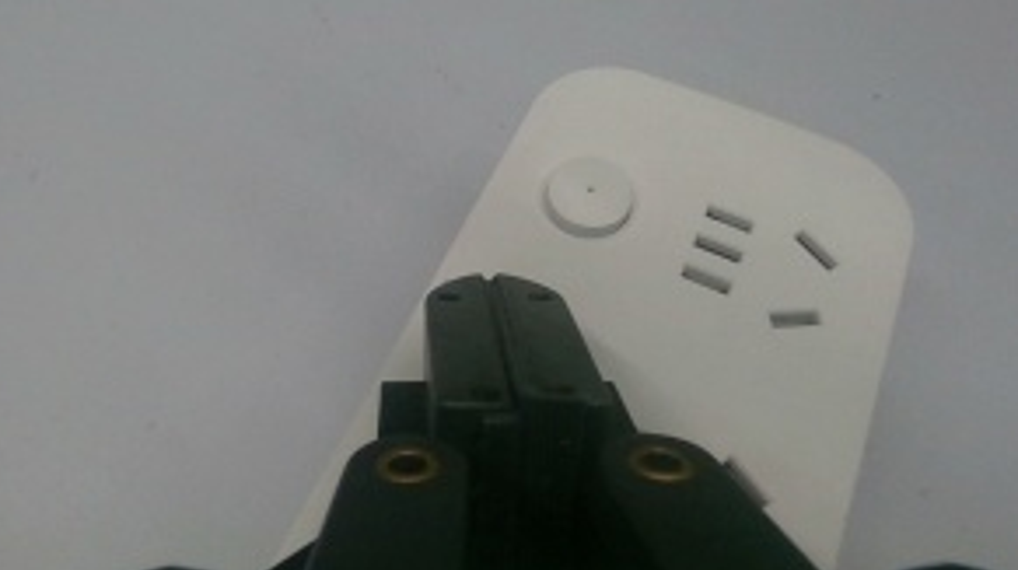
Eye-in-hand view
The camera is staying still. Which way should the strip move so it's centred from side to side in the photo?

left

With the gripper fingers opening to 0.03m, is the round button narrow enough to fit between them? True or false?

true

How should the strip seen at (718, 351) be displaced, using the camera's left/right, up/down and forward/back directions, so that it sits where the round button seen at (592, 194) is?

0.016m left / 0.025m up / 0.011m forward

